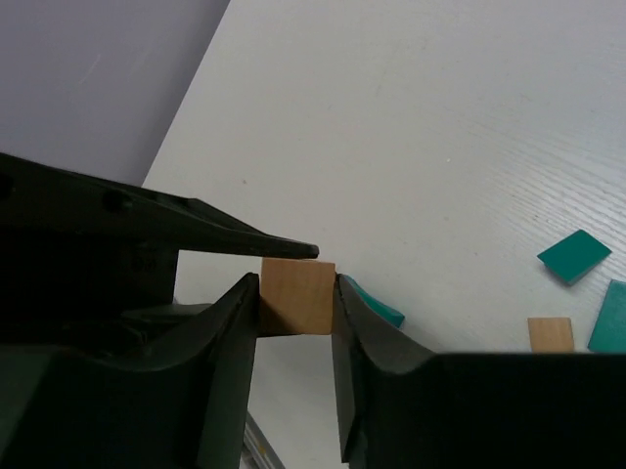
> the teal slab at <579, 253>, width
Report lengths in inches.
It measures about 1.1 in.
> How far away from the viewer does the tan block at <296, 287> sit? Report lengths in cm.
Somewhere near 13.1 cm.
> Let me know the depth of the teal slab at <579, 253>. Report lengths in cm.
The teal slab at <579, 253> sits about 26.3 cm away.
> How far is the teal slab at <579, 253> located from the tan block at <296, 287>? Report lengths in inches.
It's about 9.1 in.
